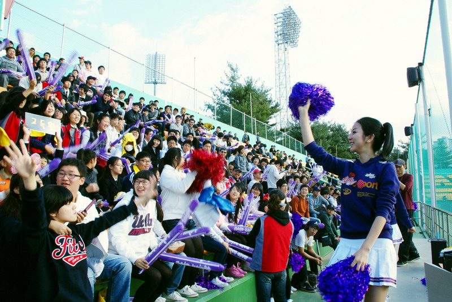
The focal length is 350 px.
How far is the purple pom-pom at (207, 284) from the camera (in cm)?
413.7
